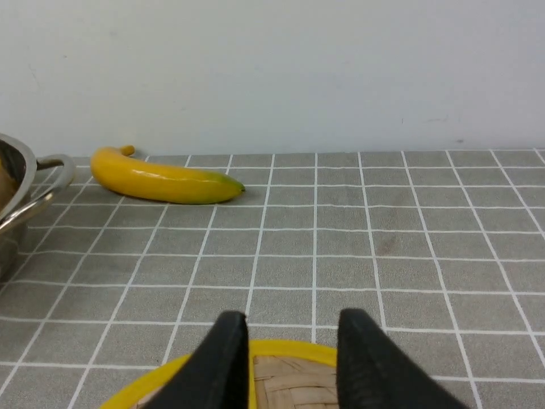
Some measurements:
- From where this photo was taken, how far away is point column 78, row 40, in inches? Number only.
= 21.1
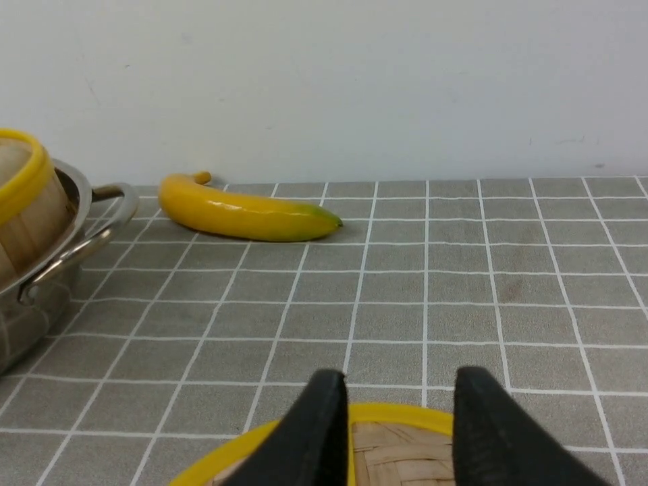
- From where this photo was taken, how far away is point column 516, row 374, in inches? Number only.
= 13.6
